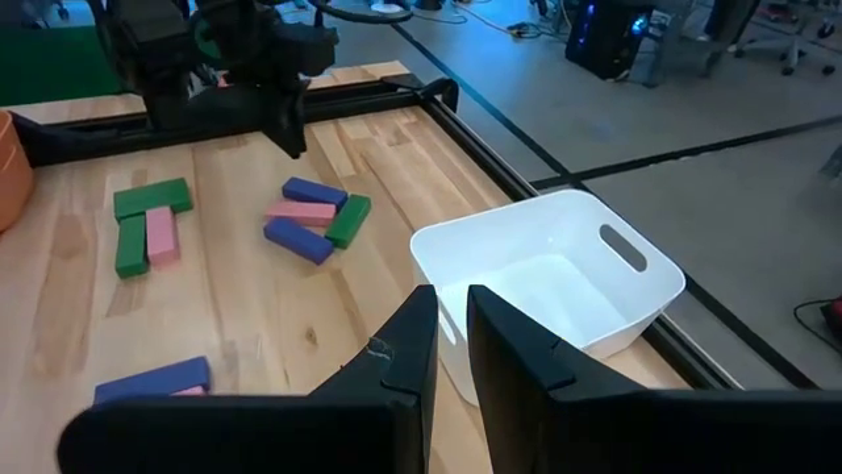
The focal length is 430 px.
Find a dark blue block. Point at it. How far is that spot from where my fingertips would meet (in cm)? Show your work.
Where the fingertips would meet: pixel (460, 307), depth ≈ 10.9 cm
Dark blue block: pixel (182, 375), depth ≈ 32.2 cm
Forward = object depth - fingertip depth = 32.2 - 10.9 = 21.3 cm
Right of the fingertips ≈ -19.0 cm
Down from the fingertips ≈ 8.9 cm
Total distance = sqrt(forward^2 + right^2 + down^2) = sqrt(21.3^2 + (-19.0)^2 + 8.9^2) = 29.9 cm
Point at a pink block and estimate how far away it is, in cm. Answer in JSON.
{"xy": [162, 231], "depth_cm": 43.5}
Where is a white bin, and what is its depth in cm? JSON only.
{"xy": [528, 249], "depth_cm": 43.9}
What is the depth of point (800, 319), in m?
1.502
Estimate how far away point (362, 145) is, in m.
0.605
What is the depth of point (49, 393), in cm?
32.0
